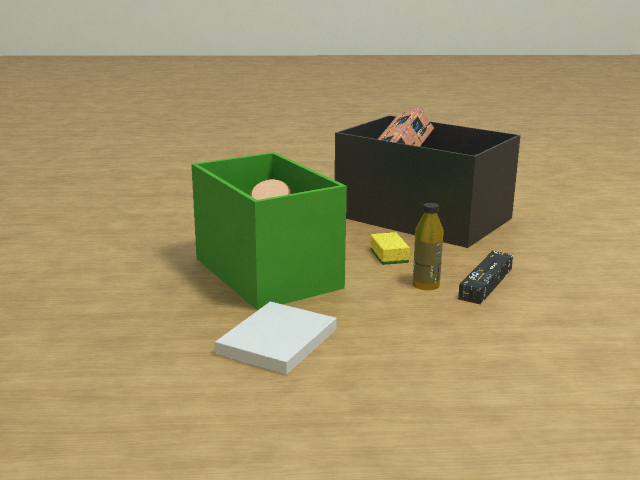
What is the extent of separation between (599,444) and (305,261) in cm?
64.3

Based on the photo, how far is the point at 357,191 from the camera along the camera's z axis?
194.0 centimetres

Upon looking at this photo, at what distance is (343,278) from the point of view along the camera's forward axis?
1.57 m

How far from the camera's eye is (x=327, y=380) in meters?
1.25

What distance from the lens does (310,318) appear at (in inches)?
55.25

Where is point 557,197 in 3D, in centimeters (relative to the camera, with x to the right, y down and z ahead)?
(66.6, -11.9, 216.6)

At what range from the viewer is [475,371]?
1282 millimetres

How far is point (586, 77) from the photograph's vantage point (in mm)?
4118

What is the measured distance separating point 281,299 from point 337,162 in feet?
1.81

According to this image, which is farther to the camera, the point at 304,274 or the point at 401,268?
the point at 401,268

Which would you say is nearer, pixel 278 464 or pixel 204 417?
pixel 278 464

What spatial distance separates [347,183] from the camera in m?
1.95

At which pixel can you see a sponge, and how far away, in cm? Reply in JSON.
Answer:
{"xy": [389, 248], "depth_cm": 169.3}

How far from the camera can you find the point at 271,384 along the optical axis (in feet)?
4.07

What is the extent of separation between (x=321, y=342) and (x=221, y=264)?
34.1cm

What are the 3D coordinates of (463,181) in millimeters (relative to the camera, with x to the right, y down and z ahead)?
(326, -133, 1756)

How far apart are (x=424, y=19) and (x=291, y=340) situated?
12.732ft

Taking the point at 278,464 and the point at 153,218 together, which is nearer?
the point at 278,464
